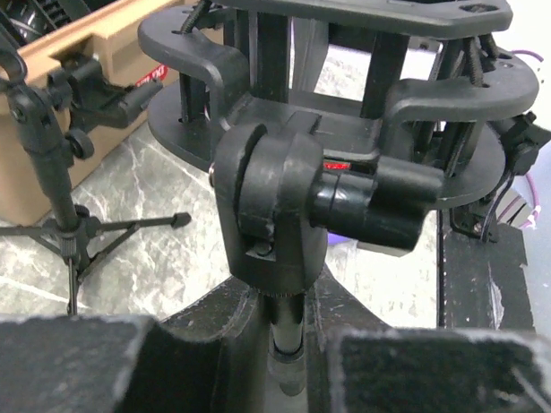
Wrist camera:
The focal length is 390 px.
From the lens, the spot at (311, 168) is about 2.5 in away.
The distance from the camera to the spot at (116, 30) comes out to 12.9 in.
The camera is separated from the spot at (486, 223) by 19.6 in.
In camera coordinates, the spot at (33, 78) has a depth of 10.6 in.
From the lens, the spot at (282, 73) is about 3.8 in away.
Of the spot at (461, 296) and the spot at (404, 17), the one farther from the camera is the spot at (461, 296).
